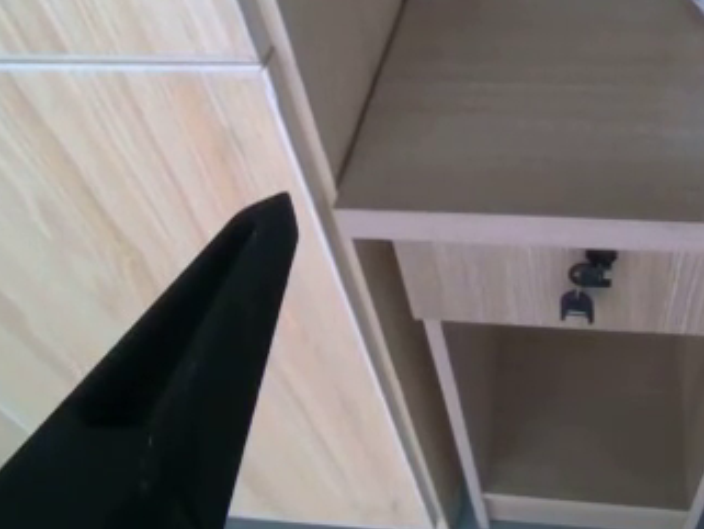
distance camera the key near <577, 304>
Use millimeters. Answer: 478
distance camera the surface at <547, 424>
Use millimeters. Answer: 914
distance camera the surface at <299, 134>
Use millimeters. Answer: 430
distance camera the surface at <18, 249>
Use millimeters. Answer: 568
